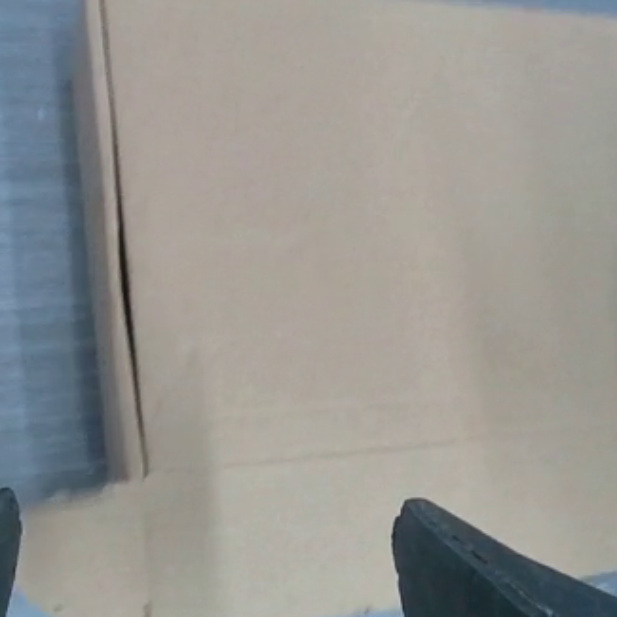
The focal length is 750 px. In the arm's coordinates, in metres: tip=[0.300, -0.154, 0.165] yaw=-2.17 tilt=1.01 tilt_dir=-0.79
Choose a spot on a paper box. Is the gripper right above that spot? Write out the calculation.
Paper box: at (395, 266)
Spot straight below the gripper: (115, 498)
Gap right in the image ≈ 0.104 m
Gap up in the image ≈ 0.088 m
Image right, in the arm's axes = (cos(yaw), sin(yaw)) = (cos(-2.17), sin(-2.17)) = (-0.564, -0.826)
Image up, in the arm's axes = (-sin(yaw), cos(yaw)) = (0.826, -0.564)
Move = gap right × image right + gap up × image up = 0.104 × (-0.564, -0.826) + 0.088 × (0.826, -0.564) = (0.014, -0.136) m
Target = tip + move = (0.300, -0.154) + (0.014, -0.136) = (0.314, -0.290) m
Distance to move = √(0.014² + (-0.136)²) = 0.137 m
Lined up (within 0.02 m)? 0.137 ≥ 0.02, so no
